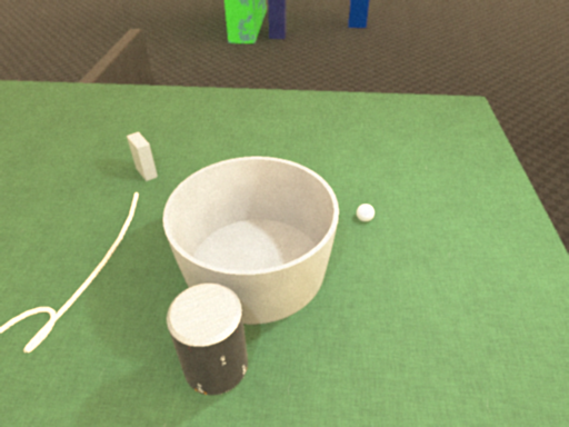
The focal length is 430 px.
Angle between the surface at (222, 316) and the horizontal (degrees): 0
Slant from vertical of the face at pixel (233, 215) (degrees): 7
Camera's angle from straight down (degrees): 48
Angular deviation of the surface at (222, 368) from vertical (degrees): 0
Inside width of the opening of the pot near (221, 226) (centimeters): 20.7
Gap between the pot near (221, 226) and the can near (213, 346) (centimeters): 1.4
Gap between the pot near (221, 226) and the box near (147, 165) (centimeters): 17.1
